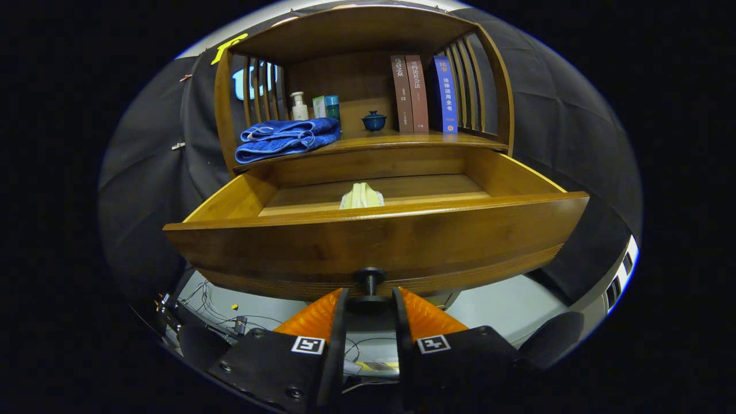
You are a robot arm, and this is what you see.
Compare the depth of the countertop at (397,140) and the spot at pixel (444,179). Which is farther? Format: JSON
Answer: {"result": "spot at pixel (444,179)"}
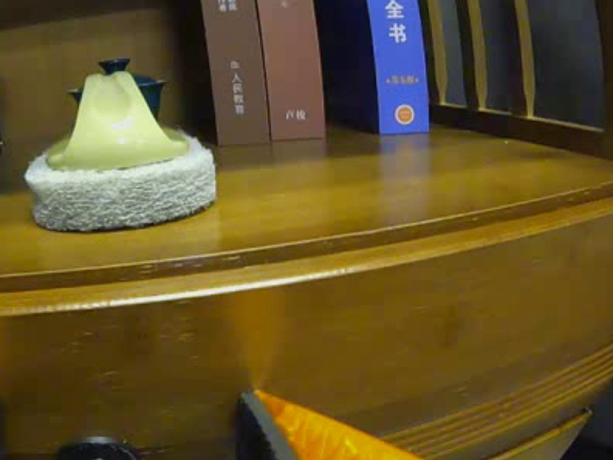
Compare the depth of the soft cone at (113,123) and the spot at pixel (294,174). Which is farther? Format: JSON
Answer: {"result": "spot at pixel (294,174)"}
